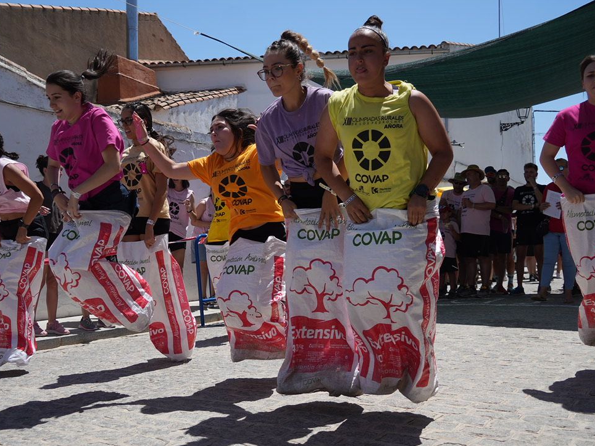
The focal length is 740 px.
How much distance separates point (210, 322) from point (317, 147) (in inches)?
249

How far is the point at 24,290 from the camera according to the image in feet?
18.8

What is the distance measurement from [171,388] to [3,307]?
1.67m

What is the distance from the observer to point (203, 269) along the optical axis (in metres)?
11.8

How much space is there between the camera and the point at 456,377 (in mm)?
4968

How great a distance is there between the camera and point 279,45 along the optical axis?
425 centimetres

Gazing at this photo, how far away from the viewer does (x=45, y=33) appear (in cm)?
2008

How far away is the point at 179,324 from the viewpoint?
5.97 metres

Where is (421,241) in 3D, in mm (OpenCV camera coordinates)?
(611, 91, 3640)

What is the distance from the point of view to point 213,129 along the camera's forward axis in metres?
4.99

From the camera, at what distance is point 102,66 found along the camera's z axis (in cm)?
572

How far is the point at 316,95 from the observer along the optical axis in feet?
14.1

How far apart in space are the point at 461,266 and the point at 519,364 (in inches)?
287

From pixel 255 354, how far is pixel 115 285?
1.13 meters

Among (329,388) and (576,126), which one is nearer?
(329,388)

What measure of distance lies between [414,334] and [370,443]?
0.57 metres

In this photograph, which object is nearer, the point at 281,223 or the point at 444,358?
the point at 281,223

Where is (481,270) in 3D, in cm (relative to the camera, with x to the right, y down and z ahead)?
(312, 81, 1255)

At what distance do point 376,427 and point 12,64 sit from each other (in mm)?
8373

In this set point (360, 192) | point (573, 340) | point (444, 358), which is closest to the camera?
point (360, 192)

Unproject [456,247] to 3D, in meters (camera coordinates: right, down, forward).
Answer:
(2.69, 0.42, 12.54)

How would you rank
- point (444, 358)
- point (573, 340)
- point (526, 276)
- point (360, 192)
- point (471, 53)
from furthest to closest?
point (526, 276) > point (471, 53) > point (573, 340) > point (444, 358) > point (360, 192)

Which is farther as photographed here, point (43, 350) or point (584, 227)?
point (43, 350)
